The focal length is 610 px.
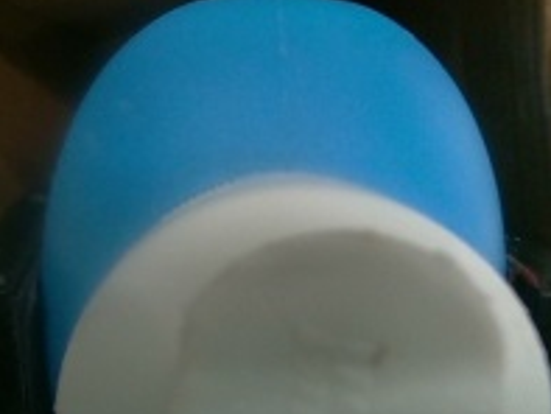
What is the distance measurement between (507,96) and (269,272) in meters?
0.04

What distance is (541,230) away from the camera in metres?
0.08

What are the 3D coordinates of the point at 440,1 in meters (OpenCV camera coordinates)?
(0.027, -0.034, 0.105)

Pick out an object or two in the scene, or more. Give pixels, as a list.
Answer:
- white cap [292,213]

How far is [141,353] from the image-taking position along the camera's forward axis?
5.6cm

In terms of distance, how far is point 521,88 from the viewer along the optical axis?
92 millimetres

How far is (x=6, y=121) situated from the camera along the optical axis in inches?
4.94

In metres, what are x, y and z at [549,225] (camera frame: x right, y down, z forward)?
(0.032, 0.002, 0.076)

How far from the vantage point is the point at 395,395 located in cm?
5.7

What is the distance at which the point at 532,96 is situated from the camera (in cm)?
8.9

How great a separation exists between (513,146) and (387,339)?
1.46 inches

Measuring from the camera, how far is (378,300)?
57 millimetres

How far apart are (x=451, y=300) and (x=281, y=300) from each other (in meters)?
0.01

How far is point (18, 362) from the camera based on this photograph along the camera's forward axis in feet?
0.22
